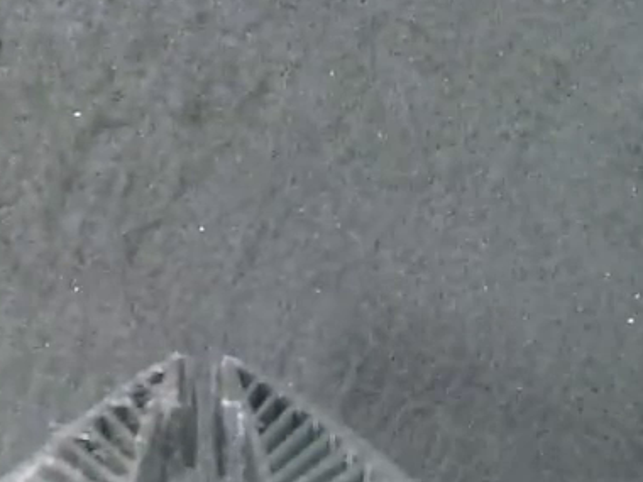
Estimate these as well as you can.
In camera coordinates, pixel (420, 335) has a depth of 16.8 centimeters.
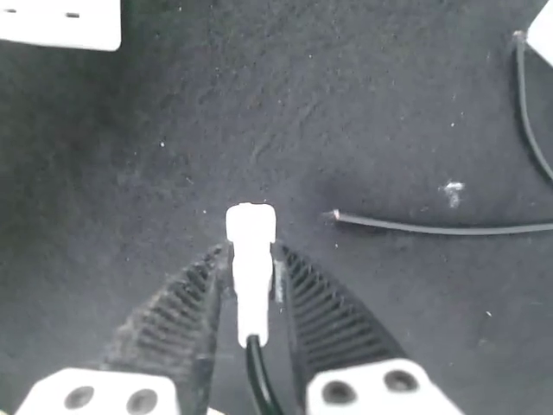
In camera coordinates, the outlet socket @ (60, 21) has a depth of 14.1 centimeters.
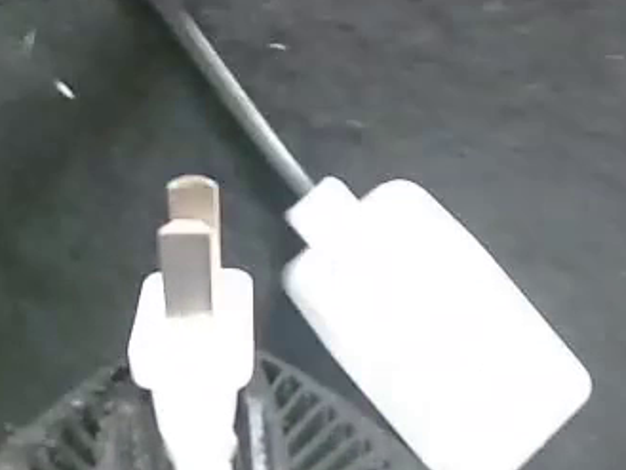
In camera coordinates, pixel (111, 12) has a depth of 15.5 centimeters.
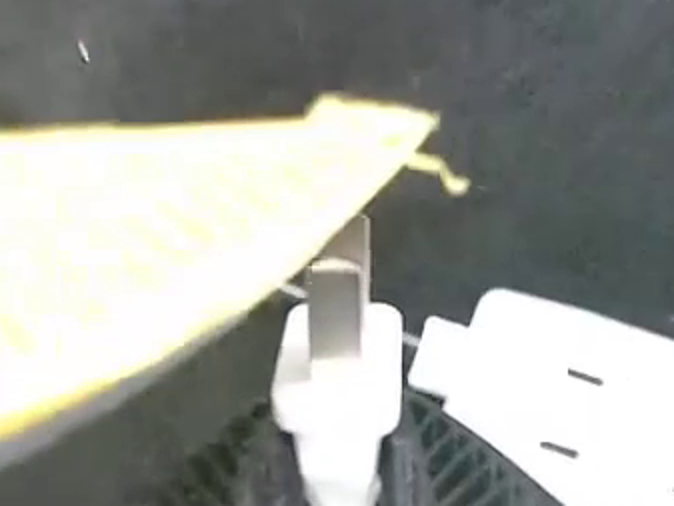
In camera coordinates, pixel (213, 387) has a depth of 16.0 centimeters.
